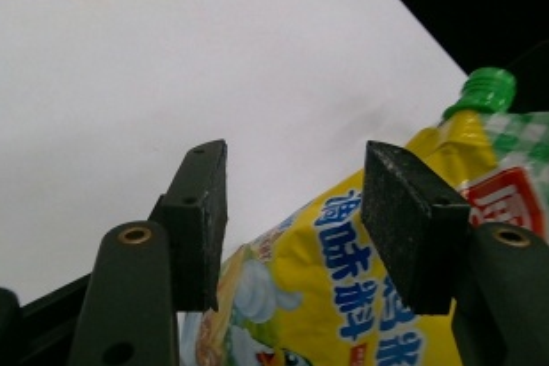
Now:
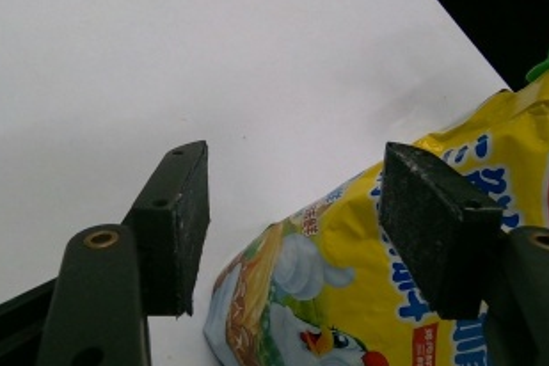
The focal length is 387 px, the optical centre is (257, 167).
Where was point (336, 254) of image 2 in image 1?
[286, 280]
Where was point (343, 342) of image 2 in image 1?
[293, 361]
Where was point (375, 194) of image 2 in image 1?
[318, 224]
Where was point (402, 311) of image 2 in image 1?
[343, 331]
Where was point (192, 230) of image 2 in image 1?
on the gripper
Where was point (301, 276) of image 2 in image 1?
[257, 300]
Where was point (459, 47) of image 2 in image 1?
[430, 56]
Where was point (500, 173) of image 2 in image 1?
hidden
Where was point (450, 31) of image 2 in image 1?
[421, 41]
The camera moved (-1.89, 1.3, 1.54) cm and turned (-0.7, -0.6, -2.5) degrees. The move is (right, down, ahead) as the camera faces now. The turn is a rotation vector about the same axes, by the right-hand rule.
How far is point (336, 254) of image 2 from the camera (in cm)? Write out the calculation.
Match in image 1: (286, 280)
Lens distortion: small
Without the rotation = (286, 280) rotated by (0.7, 0.6, 2.5) degrees = (285, 276)
Disparity in x = 285 - 336 = -51 px
Pixels from centre = 285 - 257 = 28 px
Depth = (focal length · move right - pixels from centre · move ahead) / disparity = (387 · (-1.89) - 28 · 1.54) / (-51) = (-731.43 - 43.12) / (-51) = -774.55 / (-51) = 15.2 cm
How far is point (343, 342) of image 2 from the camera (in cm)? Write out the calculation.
Match in image 1: (293, 361)
Lens distortion: small
Without the rotation = (293, 361) rotated by (0.7, 0.6, 2.5) degrees = (289, 357)
Disparity in x = 289 - 343 = -54 px
Pixels from centre = 289 - 257 = 32 px
Depth = (focal length · move right - pixels from centre · move ahead) / disparity = (387 · (-1.89) - 32 · 1.54) / (-54) = (-731.43 - 49.28) / (-54) = -780.71 / (-54) = 14.5 cm
